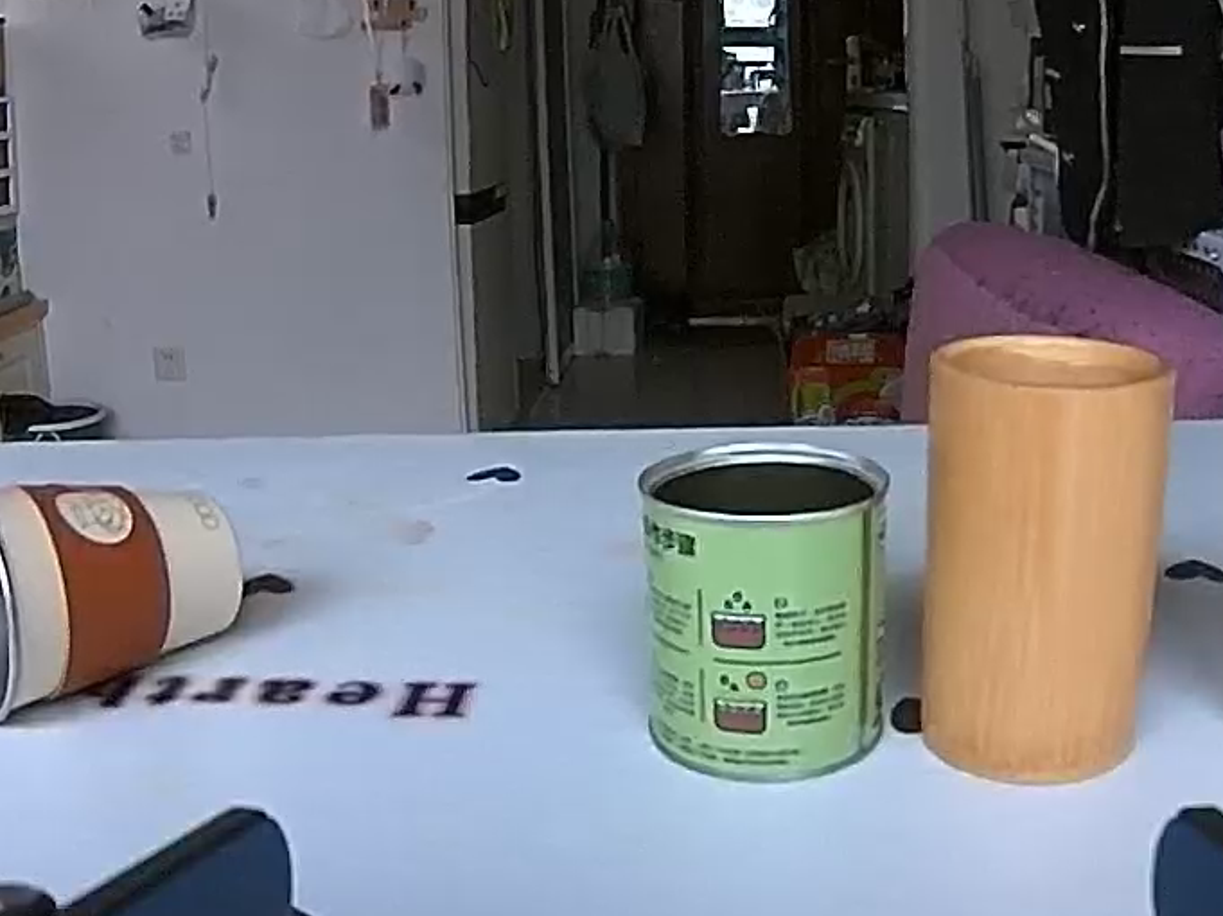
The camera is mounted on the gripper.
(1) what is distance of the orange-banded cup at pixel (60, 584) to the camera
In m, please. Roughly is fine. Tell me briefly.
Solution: Close to 0.38 metres.
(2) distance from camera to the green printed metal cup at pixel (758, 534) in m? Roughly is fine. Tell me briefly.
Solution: It's roughly 0.35 metres from the lens.
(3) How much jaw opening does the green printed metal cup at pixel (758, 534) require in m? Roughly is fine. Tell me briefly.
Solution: 0.06 metres wide.
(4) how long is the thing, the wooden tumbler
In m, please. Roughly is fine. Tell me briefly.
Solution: About 0.13 metres.
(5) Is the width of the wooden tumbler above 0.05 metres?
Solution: Yes.
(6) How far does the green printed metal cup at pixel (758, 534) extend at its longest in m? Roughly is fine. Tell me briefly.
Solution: I make the green printed metal cup at pixel (758, 534) about 0.10 metres.
